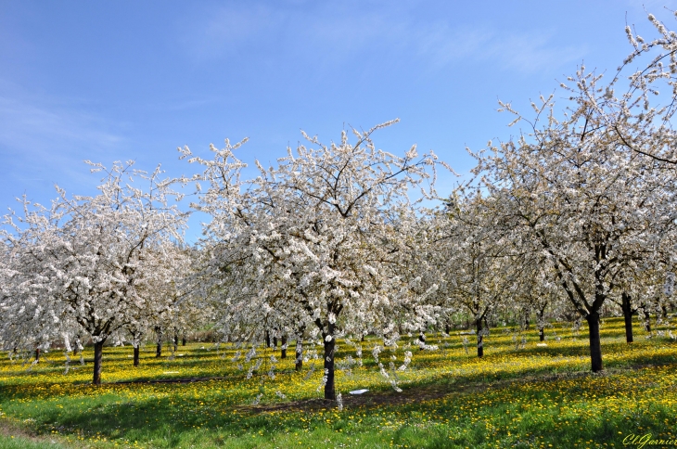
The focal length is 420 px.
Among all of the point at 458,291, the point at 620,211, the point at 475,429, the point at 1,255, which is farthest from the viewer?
the point at 1,255

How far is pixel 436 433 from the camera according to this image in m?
9.95

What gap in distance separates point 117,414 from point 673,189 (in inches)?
688

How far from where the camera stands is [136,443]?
35.9 ft

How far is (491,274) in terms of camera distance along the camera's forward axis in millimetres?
17141

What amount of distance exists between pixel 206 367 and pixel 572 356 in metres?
22.3

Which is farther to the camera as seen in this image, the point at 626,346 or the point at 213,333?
the point at 626,346

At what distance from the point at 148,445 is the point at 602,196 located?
15.1m

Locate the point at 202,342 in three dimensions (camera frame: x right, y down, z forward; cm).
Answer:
(-2009, 1749, 6162)

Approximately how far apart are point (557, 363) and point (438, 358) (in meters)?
7.63

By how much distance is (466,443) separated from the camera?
9258 millimetres

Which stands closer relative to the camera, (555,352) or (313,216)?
(313,216)

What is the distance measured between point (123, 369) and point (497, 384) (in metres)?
24.5

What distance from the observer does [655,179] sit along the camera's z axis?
37.4 feet

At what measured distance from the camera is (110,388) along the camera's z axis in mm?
19562

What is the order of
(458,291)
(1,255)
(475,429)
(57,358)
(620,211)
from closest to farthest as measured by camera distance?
1. (475,429)
2. (620,211)
3. (458,291)
4. (1,255)
5. (57,358)

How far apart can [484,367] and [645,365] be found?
6.49m

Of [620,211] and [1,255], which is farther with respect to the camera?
[1,255]

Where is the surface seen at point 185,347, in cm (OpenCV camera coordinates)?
(-1894, 1516, 5141)

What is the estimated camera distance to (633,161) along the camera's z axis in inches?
475

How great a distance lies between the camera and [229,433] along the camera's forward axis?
11180mm

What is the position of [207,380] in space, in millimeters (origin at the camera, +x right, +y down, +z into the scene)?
(-6810, 8110, 21625)

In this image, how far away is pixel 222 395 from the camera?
655 inches
